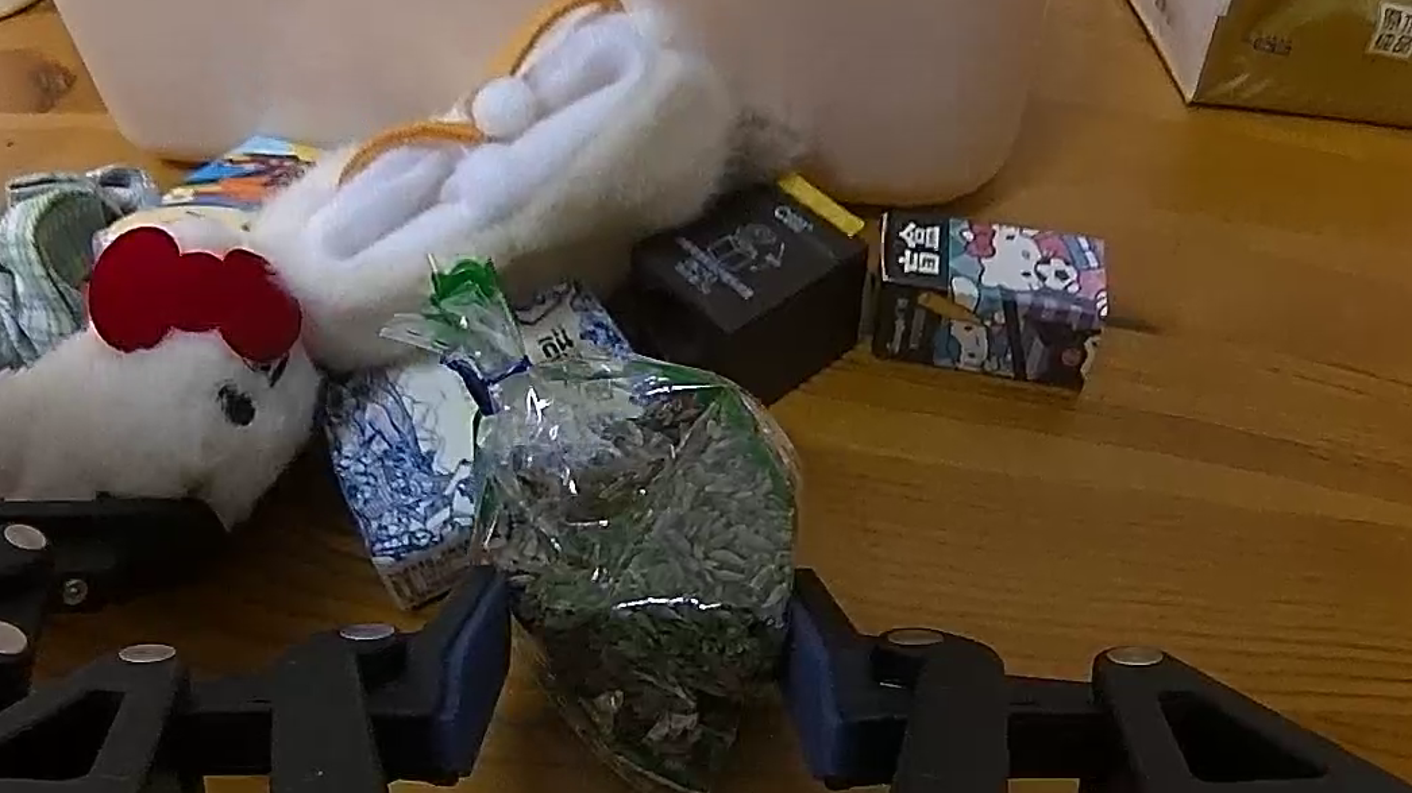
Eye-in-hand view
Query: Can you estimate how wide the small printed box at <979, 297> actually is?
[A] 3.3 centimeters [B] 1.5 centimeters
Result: [A]
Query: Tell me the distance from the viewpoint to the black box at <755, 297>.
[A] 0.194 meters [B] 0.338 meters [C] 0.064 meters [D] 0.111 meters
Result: [A]
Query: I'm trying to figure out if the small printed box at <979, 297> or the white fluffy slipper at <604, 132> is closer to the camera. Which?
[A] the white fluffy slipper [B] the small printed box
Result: [A]
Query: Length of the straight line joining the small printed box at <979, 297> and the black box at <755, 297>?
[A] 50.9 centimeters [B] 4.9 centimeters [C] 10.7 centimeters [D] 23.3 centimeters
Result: [B]
